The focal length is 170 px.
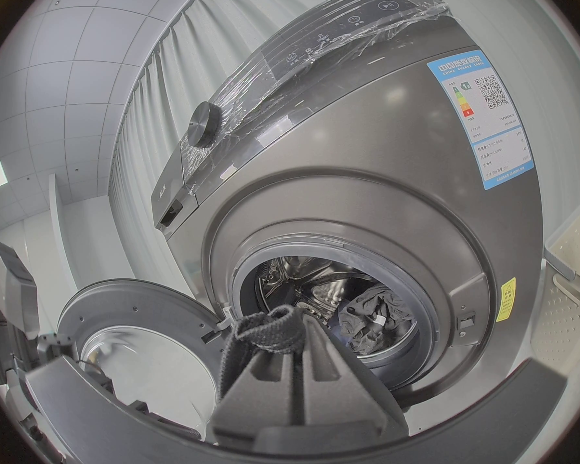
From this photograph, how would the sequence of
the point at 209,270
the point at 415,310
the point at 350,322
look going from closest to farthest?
the point at 415,310, the point at 209,270, the point at 350,322

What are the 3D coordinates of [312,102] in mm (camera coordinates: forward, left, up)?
(120, -18, 110)

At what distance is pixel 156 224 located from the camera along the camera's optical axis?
32.2cm

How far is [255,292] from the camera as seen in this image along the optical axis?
0.32 meters

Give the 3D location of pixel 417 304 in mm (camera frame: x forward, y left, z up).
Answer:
(137, -128, -74)

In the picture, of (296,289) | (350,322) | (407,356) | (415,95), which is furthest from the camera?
(296,289)

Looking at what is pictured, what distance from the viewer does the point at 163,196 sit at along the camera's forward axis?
11.10 inches

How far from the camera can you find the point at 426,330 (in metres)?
0.14

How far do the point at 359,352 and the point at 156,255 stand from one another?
212.5cm

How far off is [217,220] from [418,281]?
0.25 meters

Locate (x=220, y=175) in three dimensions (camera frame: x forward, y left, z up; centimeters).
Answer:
(19.2, 8.6, 6.9)

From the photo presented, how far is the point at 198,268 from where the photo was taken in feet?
1.00

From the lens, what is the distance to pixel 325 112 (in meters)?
0.12

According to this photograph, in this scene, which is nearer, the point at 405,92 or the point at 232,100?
the point at 405,92

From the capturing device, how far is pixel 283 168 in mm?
155

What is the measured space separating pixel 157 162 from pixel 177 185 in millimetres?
1381

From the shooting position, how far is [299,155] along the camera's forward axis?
0.14 meters

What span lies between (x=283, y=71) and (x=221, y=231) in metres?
0.21

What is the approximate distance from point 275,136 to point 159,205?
11.94 inches

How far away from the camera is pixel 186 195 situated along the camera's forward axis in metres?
0.24

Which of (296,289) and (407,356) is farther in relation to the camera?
(296,289)

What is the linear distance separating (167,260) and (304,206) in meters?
1.88

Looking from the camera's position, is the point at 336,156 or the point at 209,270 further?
the point at 209,270
